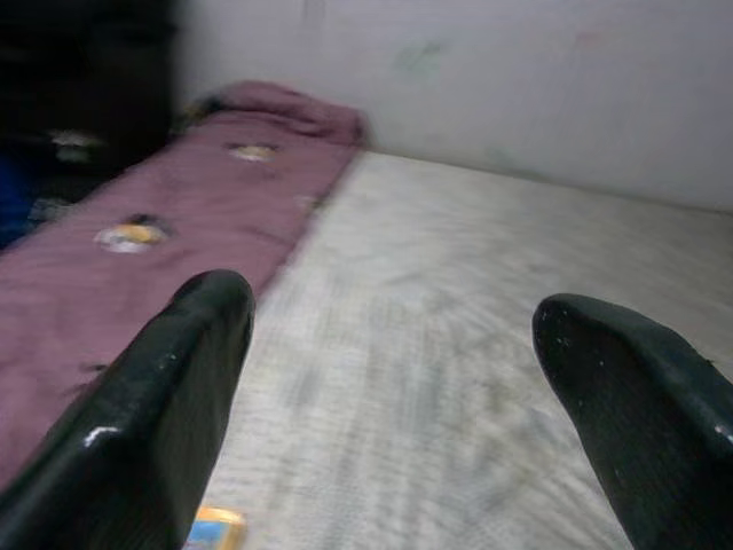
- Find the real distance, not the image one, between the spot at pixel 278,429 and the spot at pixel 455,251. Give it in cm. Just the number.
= 53.2
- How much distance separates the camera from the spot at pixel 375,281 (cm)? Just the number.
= 79.4
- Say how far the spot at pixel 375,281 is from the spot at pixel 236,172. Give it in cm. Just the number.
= 45.7
